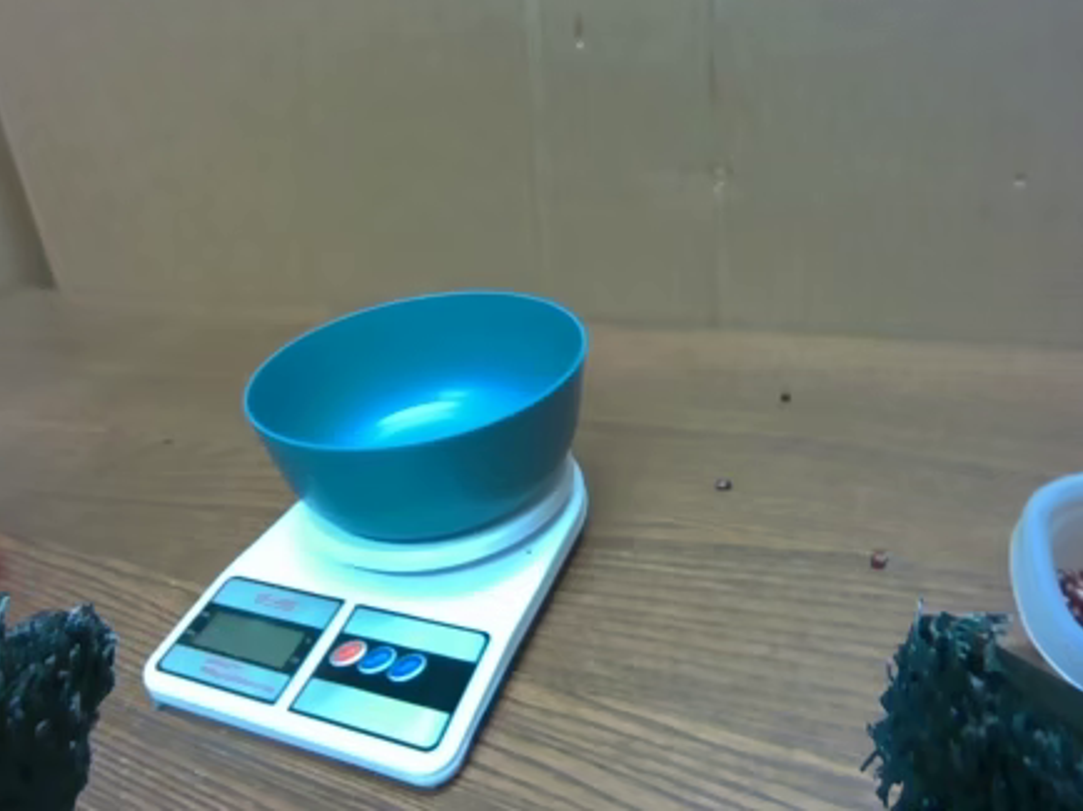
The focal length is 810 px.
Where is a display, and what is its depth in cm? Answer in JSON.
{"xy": [245, 637], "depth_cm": 35.9}
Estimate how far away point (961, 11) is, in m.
0.49
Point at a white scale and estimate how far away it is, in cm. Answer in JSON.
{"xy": [340, 650], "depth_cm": 34.2}
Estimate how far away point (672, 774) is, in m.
0.29
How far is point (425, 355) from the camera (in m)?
0.48
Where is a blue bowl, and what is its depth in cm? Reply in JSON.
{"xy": [410, 403], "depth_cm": 47.5}
